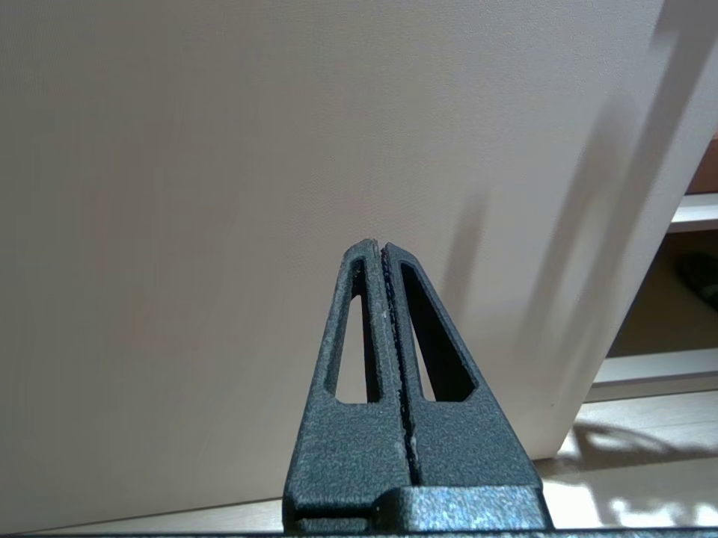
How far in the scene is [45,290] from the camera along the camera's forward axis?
0.464 meters

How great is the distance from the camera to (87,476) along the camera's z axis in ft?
2.249

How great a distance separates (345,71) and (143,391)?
441 mm

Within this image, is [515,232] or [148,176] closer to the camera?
[148,176]

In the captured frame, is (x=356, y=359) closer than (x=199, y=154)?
No

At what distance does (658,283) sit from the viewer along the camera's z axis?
107.1cm

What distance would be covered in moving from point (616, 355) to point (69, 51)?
96.4 cm

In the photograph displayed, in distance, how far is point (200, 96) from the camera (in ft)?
1.219

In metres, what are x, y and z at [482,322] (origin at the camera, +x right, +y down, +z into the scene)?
(0.146, 0.063, 0.587)

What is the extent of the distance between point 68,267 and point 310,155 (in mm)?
256

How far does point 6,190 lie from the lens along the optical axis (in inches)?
15.54

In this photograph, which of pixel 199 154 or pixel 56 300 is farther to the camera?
pixel 56 300

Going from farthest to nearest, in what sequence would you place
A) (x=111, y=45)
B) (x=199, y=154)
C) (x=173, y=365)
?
1. (x=173, y=365)
2. (x=199, y=154)
3. (x=111, y=45)

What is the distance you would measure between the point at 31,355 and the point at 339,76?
0.446 meters

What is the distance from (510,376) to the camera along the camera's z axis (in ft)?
2.190

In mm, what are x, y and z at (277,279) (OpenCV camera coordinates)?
(-84, 11, 498)

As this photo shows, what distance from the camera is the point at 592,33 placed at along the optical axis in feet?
1.273

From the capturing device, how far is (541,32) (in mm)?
381

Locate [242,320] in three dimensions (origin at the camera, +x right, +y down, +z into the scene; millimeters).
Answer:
(-127, 56, 527)

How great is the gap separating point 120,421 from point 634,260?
652 millimetres

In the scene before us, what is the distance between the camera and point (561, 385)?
70.3 centimetres

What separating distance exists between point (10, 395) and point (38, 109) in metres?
0.374

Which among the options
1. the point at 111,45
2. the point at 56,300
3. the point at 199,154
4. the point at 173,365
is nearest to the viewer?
the point at 111,45
